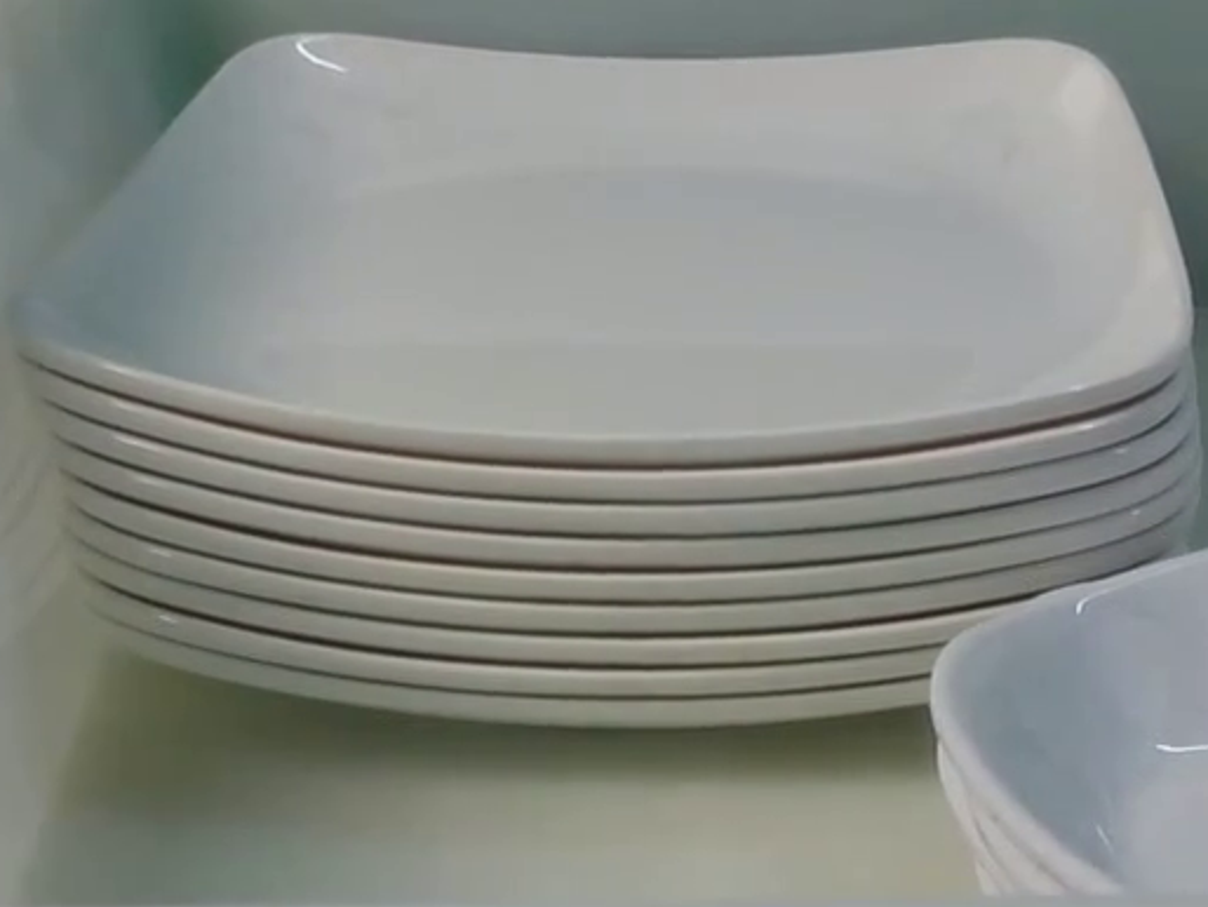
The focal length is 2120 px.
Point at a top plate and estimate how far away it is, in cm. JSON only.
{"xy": [443, 250], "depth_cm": 49.9}
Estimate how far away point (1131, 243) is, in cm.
44.6
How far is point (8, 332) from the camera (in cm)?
40.9
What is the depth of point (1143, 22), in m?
0.564
